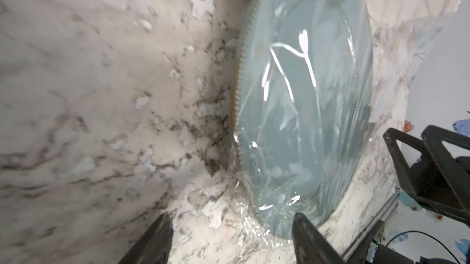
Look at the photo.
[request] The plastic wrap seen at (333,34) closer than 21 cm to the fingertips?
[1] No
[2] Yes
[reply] 2
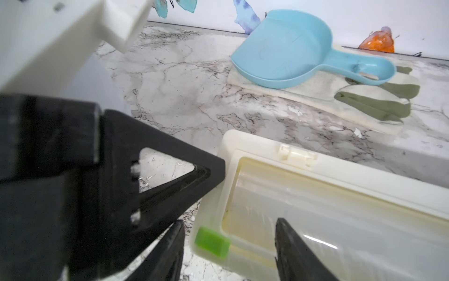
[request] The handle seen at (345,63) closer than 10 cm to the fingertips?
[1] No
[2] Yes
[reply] 1
